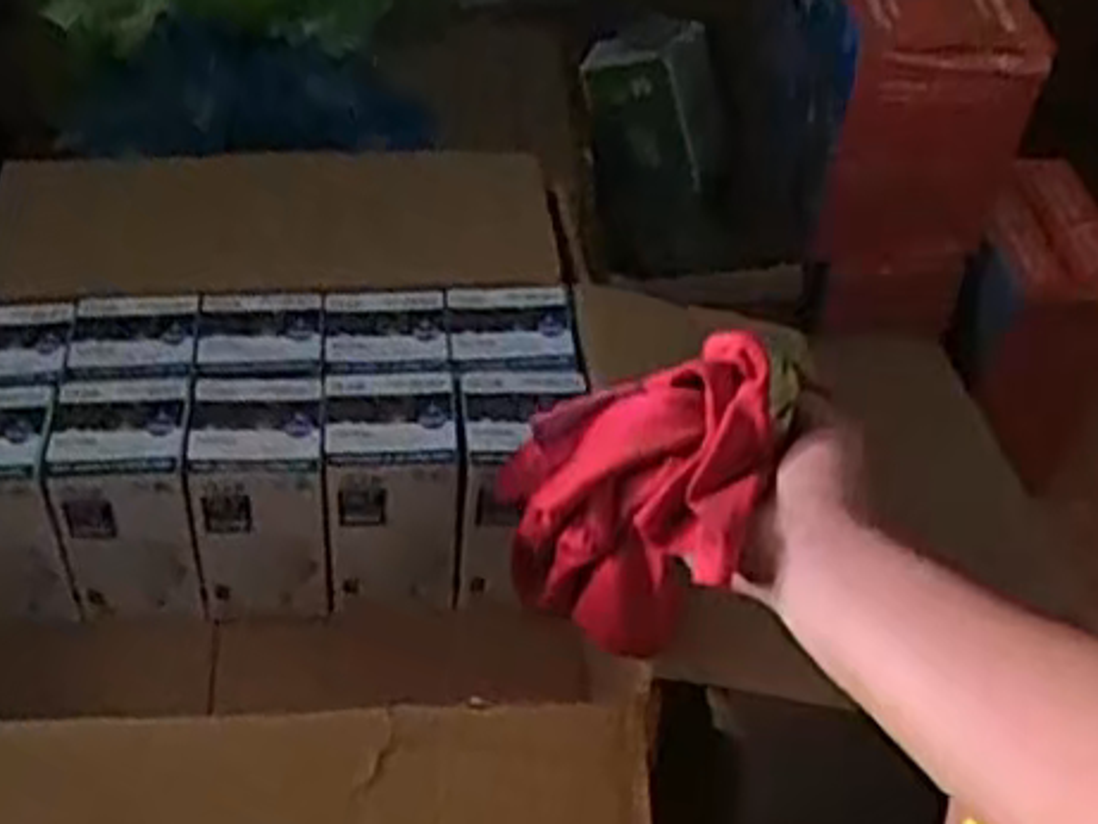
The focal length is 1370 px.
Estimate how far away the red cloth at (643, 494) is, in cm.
70.1
